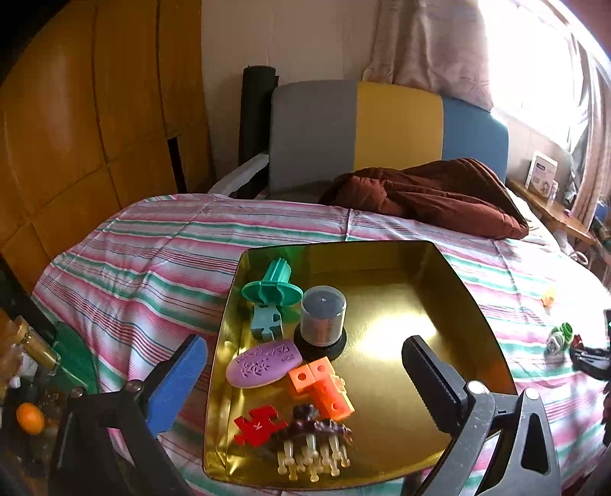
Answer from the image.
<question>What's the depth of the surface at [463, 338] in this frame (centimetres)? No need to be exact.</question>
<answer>Approx. 23cm.</answer>
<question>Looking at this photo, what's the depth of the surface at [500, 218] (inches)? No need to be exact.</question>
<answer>Approx. 15in.</answer>
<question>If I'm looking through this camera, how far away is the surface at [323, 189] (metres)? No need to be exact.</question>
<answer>Approx. 0.99m.</answer>
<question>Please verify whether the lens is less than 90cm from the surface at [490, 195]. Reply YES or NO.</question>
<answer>YES.</answer>
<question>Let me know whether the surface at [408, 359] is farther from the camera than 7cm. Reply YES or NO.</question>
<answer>YES.</answer>
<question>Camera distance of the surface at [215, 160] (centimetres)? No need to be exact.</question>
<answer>Approx. 130cm.</answer>
